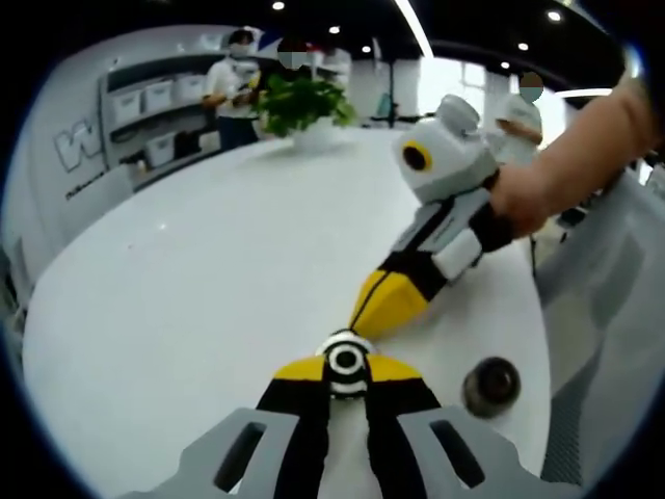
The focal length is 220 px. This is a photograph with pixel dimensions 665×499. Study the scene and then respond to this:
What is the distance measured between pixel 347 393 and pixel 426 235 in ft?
0.41

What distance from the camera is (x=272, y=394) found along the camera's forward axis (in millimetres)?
68

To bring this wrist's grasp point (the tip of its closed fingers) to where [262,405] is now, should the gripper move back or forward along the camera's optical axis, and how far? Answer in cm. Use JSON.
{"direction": "back", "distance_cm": 5.5}

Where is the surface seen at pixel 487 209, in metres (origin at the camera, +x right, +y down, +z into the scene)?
(0.094, -0.030, 0.117)

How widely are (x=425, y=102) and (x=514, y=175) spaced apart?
15.809 feet

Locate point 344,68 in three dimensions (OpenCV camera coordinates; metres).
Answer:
(0.073, -3.402, 2.927)

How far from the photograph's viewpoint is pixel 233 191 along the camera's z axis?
421 millimetres

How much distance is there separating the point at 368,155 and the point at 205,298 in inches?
24.18

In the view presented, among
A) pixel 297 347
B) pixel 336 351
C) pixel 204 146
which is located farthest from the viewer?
pixel 204 146

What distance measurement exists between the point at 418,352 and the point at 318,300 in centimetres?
9.1

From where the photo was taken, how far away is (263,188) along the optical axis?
1.364ft

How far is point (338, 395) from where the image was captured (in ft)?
0.36

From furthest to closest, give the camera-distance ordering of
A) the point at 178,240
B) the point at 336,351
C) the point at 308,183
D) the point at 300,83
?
the point at 300,83
the point at 308,183
the point at 178,240
the point at 336,351

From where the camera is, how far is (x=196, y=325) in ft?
0.52

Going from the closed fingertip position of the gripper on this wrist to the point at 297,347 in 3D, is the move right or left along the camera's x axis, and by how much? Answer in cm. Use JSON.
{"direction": "left", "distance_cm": 3.4}

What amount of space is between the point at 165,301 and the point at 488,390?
0.29 m

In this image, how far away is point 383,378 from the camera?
0.08m

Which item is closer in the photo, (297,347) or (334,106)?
(297,347)

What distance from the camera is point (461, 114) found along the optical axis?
0.12m

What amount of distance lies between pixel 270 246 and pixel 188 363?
0.520ft

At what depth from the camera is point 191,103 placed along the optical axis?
126.0cm

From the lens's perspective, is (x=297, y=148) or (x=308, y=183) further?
(x=297, y=148)

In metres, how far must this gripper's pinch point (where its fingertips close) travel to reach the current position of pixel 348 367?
0.009

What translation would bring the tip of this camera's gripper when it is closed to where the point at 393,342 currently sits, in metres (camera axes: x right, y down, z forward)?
(0.035, 0.004, 0.034)

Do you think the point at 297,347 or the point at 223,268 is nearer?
the point at 297,347

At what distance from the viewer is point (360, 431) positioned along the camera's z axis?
99 millimetres

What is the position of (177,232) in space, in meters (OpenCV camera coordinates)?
(-0.271, -0.040, 0.294)
